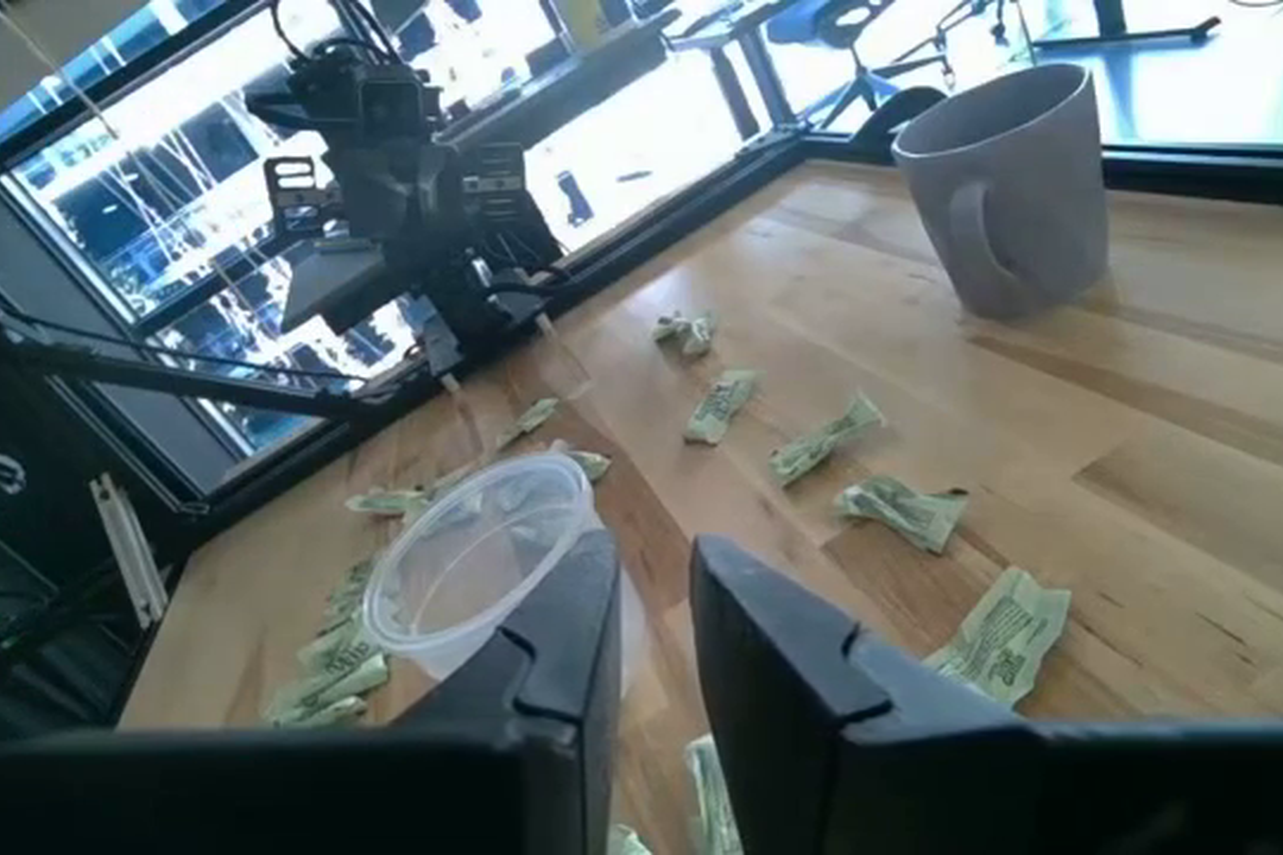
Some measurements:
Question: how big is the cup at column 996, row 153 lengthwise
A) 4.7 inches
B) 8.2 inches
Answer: A

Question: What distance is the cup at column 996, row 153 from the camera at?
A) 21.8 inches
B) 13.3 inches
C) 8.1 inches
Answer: B

